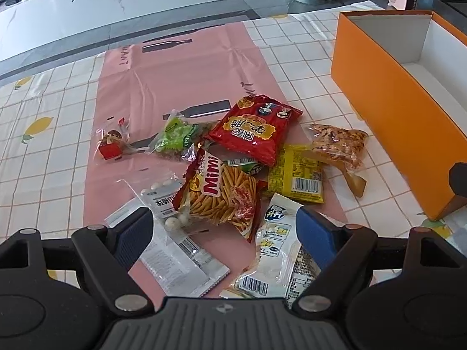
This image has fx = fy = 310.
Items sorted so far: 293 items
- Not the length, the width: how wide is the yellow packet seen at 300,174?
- Approx. 6.4 centimeters.
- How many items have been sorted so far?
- A total of 293 items have been sorted so far.
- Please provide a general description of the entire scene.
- Several packets and wrappers in red, green, yellow, white and clear plastic lie on a pink strip over a light, tile-patterned surface. An orange box with a pale interior stands at the right, and a dark gripper extends into view from the bottom edge.
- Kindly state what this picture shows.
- The picture shows a dark gripper positioned near an assortment of colourful packets on a pink strip, with an orange box to the right.
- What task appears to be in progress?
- Picking up packets and wrappers
